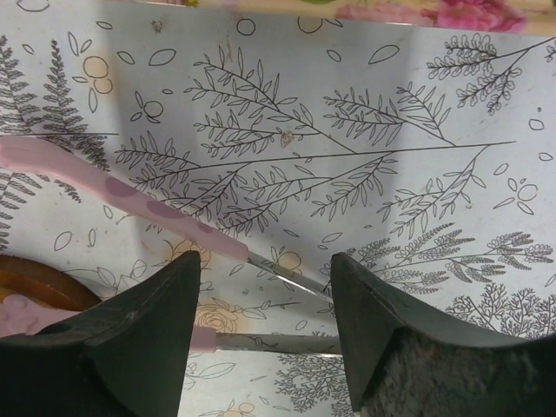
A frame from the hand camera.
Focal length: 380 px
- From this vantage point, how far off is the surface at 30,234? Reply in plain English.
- The camera is separated from the surface at 30,234 by 158 mm.
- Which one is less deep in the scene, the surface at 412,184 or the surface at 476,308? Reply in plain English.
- Looking at the surface at 412,184 and the surface at 476,308, the camera sits closer to the surface at 412,184.
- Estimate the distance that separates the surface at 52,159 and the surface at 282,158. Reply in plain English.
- In the real scene, the surface at 52,159 and the surface at 282,158 are separated by 89 mm, point to point.
